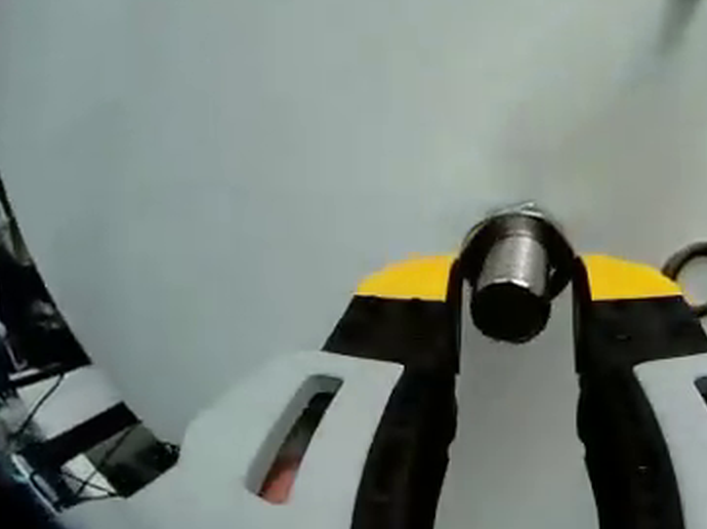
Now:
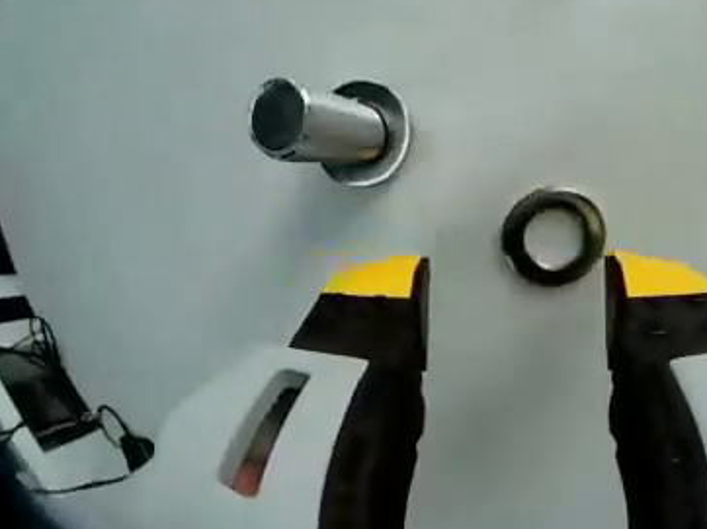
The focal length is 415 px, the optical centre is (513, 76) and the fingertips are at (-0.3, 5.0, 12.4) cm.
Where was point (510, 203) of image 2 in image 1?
[664, 262]
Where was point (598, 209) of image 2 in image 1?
out of view
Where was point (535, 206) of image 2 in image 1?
[687, 255]
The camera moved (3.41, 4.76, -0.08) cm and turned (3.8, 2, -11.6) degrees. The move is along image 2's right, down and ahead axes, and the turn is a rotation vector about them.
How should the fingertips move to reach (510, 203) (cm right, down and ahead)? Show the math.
In image 1: (664, 262)
Lens distortion: too large to triangulate
Estimated depth ≈ 13.8 cm
Right of the camera ≈ -0.1 cm
Down from the camera ≈ 4.4 cm
Offset = (right, down, depth) - fingertips = (-0.1, 4.4, 13.8) - (-0.3, 5.0, 12.4) = (0.2, -0.6, 1.4) cm
Would closing now pinch that exact spot? maybe
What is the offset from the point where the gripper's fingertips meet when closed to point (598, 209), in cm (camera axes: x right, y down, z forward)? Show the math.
In image 1: out of view, so can't triangulate
Estimated depth ≈ 13.5 cm
Right of the camera ≈ 2.9 cm
Down from the camera ≈ 4.6 cm
Offset = (right, down, depth) - fingertips = (2.9, 4.6, 13.5) - (-0.3, 5.0, 12.4) = (3.2, -0.4, 1.1) cm
Would closing now pinch that exact spot? maybe
